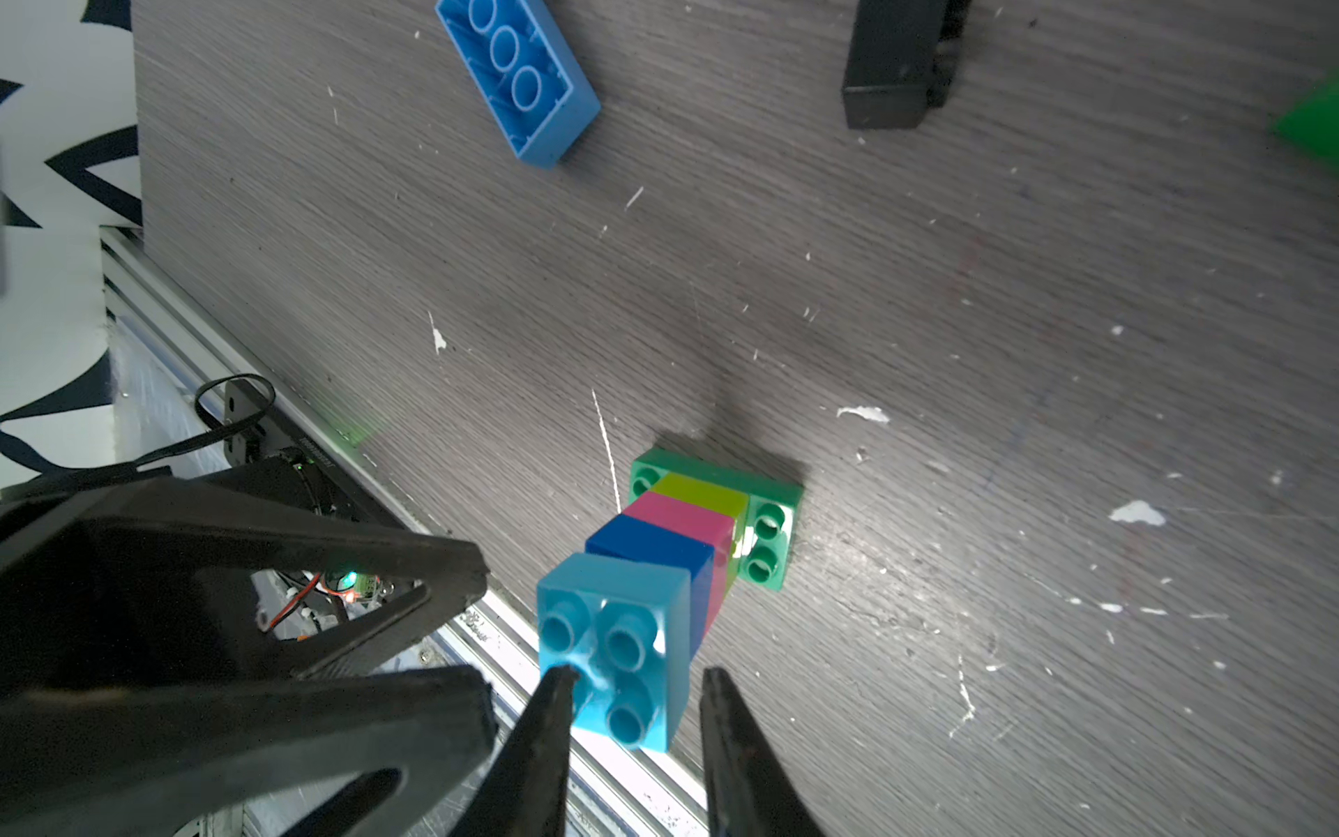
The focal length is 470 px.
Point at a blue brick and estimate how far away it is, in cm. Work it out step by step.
Pixel: (532, 82)
Endpoints: (481, 92), (566, 44)
Span in pixels = sqrt((566 - 481)^2 + (92 - 44)^2) = 98 px
True span ≈ 3.7 cm
Distance = focal length * true span / span in pixels = 470 * 3.7 / 98 = 17.7 cm
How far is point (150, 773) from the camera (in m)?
0.07
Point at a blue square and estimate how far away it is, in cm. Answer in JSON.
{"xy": [630, 538], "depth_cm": 13.1}
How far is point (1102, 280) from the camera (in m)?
0.12
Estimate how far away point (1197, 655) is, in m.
0.13
